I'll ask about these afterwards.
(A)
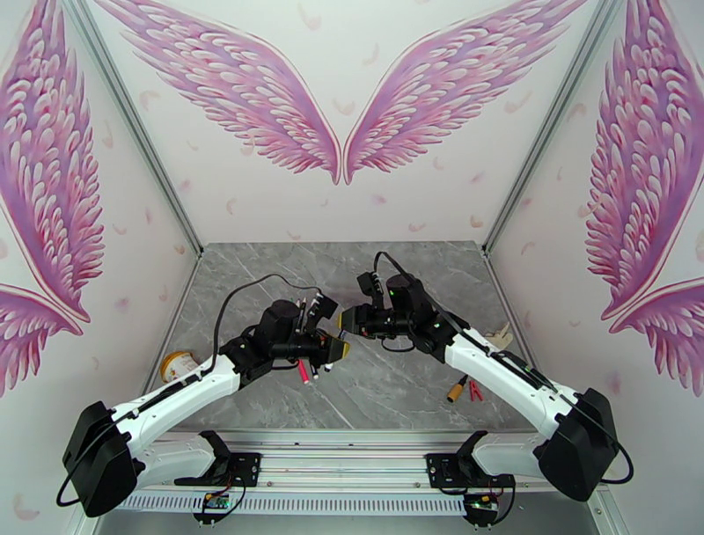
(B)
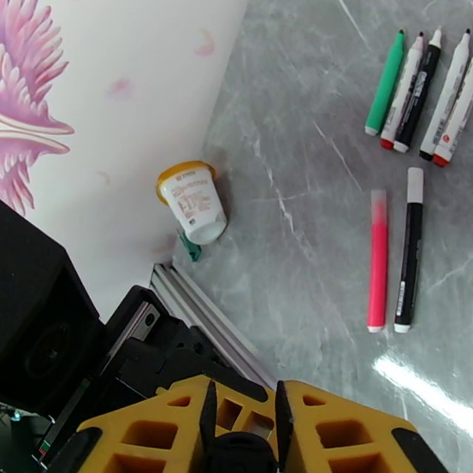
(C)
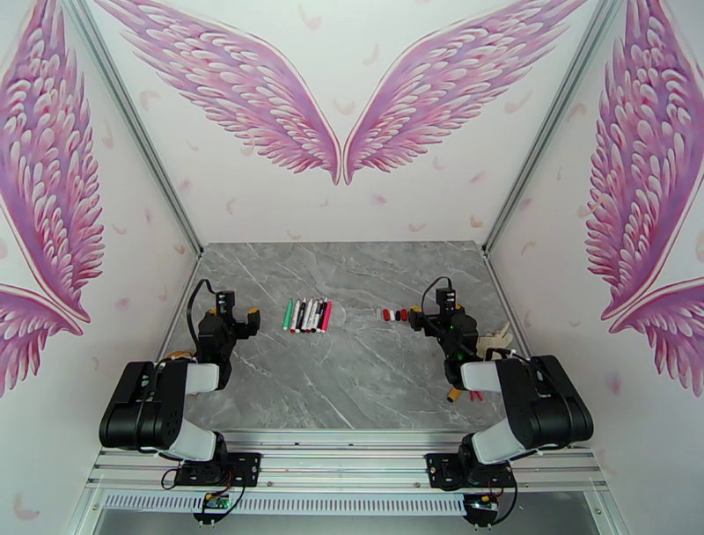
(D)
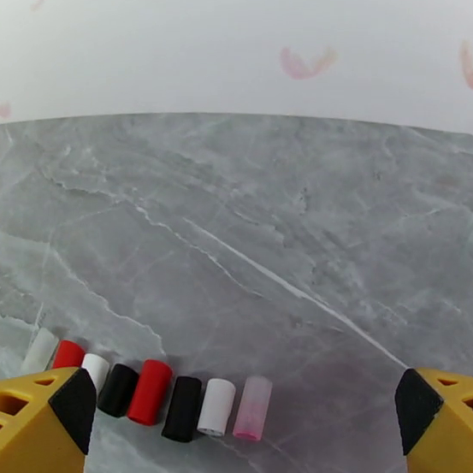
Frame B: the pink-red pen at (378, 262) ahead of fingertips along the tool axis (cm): 20.0
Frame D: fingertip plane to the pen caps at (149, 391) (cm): 5.6
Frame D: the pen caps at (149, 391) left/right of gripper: left
